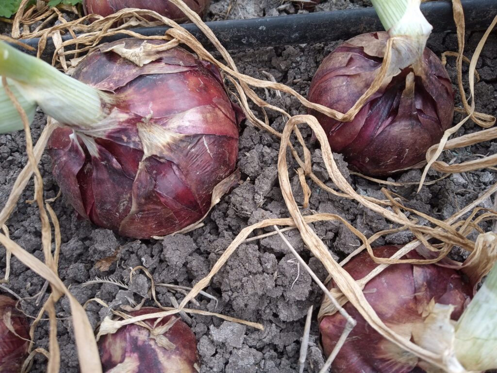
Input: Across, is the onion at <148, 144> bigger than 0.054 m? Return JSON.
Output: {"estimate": true}
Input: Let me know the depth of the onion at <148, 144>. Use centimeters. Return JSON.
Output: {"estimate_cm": 27.1}
